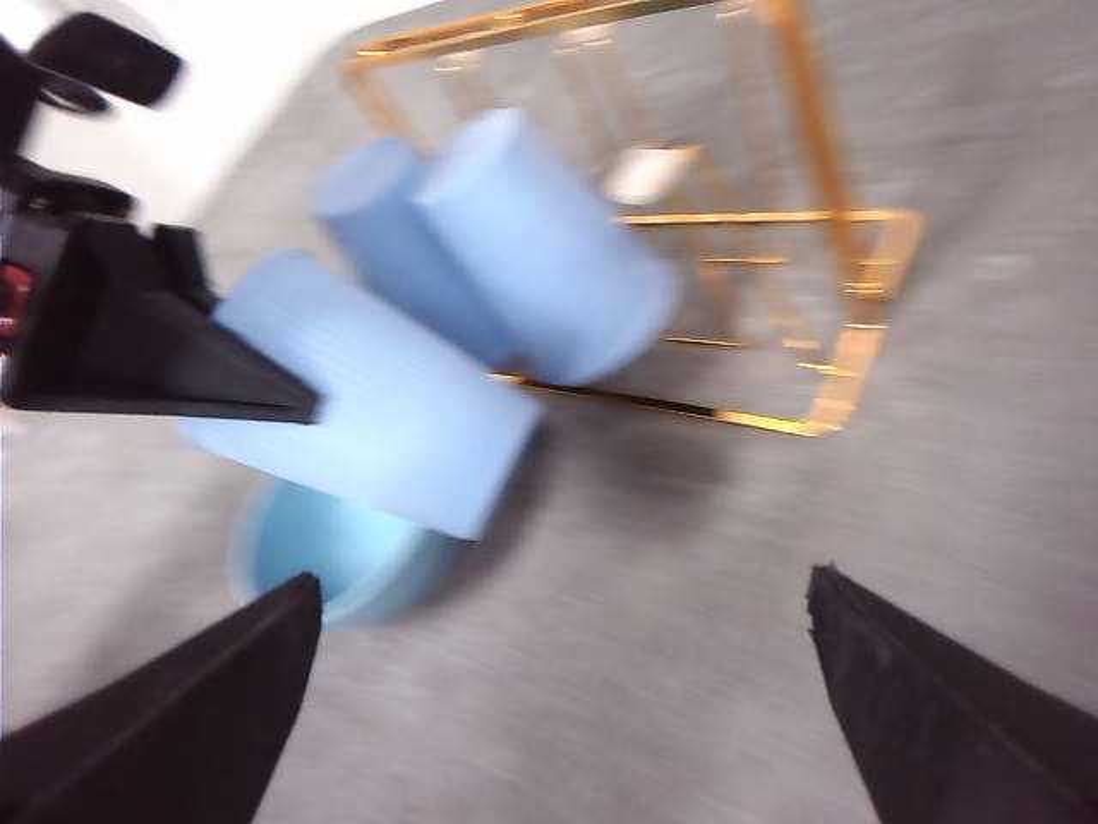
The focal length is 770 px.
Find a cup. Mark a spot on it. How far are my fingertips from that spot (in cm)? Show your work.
Where the fingertips would meet: at (568, 595), depth ≈ 12.3 cm
Cup: at (417, 438), depth ≈ 25.6 cm
Ahead = object depth - fingertip depth = 25.6 - 12.3 = 13.3 cm
Right of the fingertips ≈ -4.9 cm
Down from the fingertips ≈ -2.0 cm
Total distance = √(ahead² + right² + down²) = √(13.3² + (-4.9)² + (-2.0)²) = 14.3 cm
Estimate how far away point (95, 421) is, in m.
0.704
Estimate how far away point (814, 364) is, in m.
0.356
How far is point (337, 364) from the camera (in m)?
0.246
